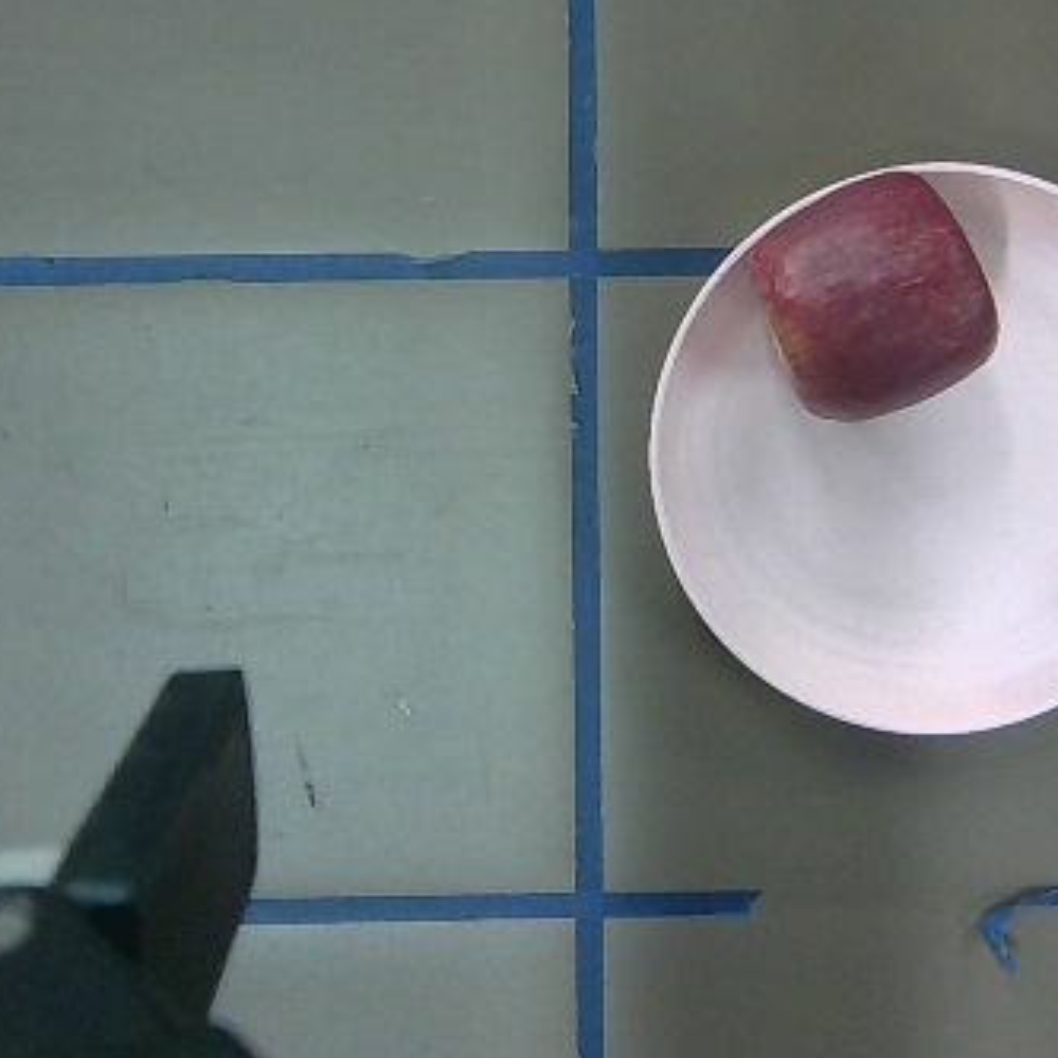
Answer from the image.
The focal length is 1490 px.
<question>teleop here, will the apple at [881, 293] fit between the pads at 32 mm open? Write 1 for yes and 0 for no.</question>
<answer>0</answer>
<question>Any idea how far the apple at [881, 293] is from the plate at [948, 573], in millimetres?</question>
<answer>133 mm</answer>
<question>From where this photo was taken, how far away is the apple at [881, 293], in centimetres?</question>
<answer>45 cm</answer>
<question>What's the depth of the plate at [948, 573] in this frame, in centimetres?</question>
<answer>53 cm</answer>
